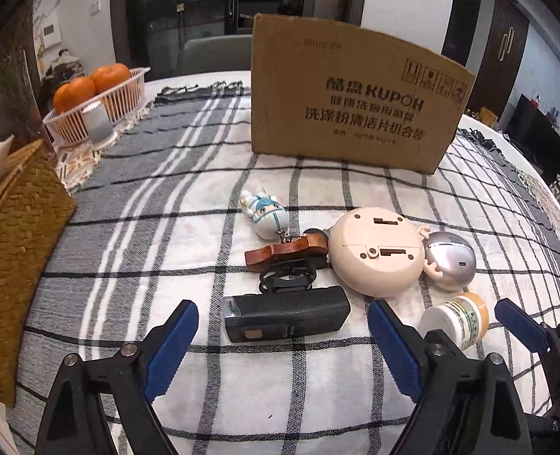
depth reading for point (446, 342): 2.6 inches
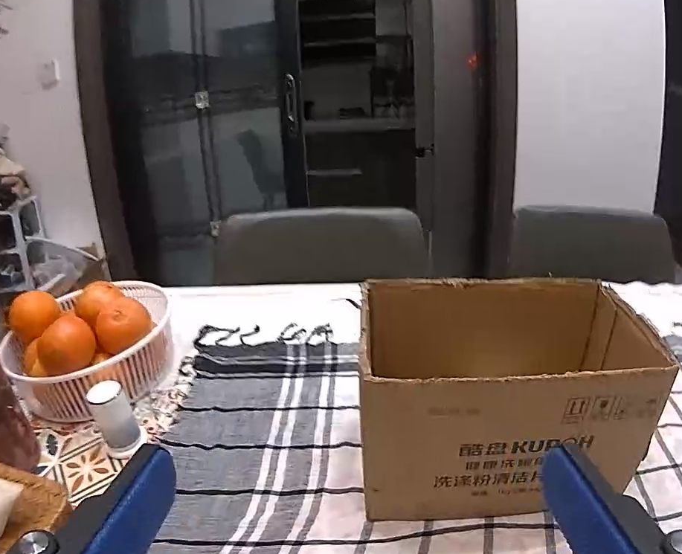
depth reading for point (507, 119): 54.7 inches
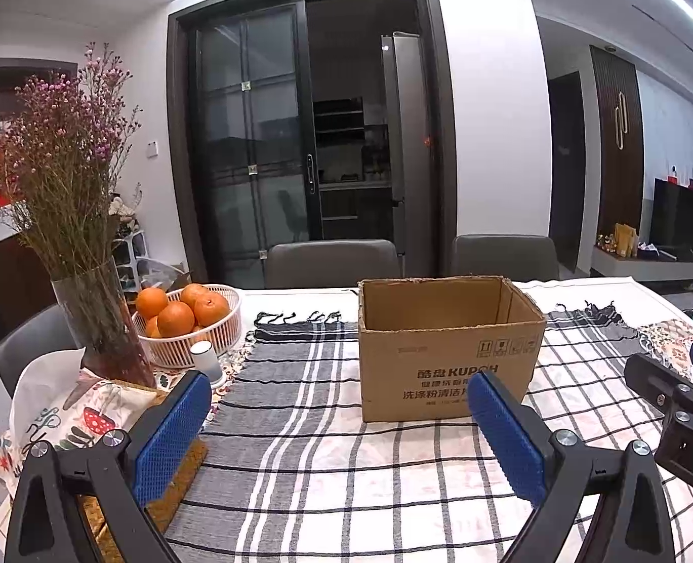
depth reading for point (370, 157): 140.6 inches
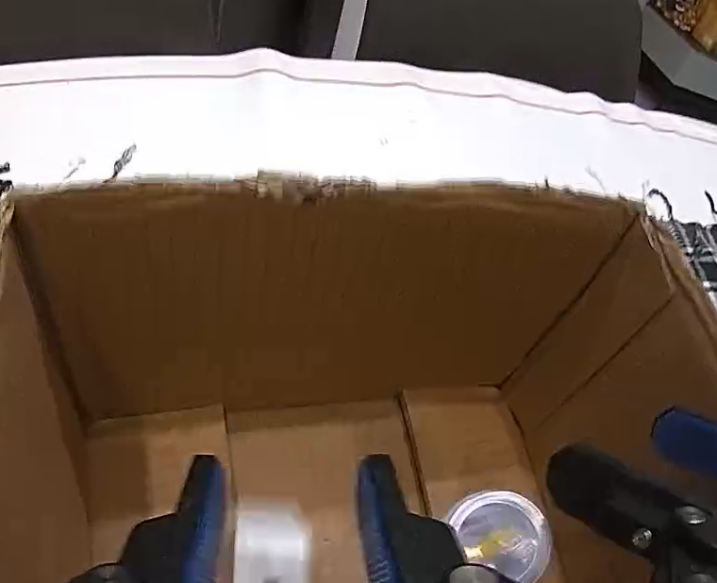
depth reading for point (200, 562): 3.1 inches
